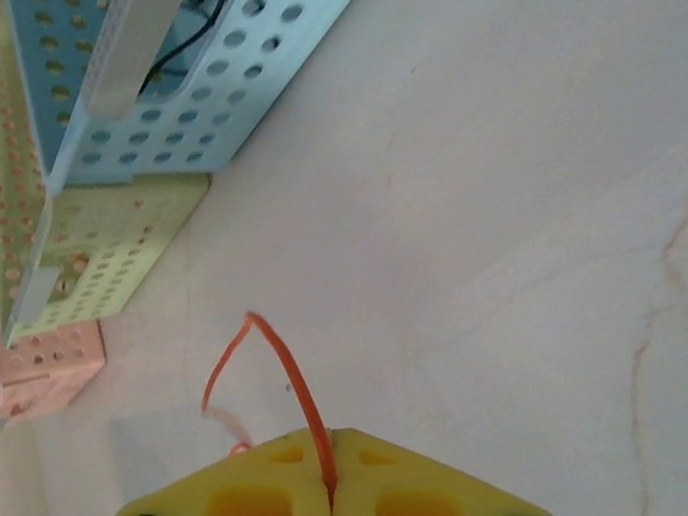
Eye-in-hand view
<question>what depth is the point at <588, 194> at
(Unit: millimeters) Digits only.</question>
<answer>139</answer>
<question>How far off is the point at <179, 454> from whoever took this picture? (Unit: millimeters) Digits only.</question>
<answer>358</answer>
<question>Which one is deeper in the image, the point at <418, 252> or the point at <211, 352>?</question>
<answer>point at <211, 352></answer>
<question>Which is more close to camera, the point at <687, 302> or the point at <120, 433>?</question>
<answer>point at <687, 302></answer>
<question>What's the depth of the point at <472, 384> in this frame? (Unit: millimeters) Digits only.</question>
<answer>172</answer>
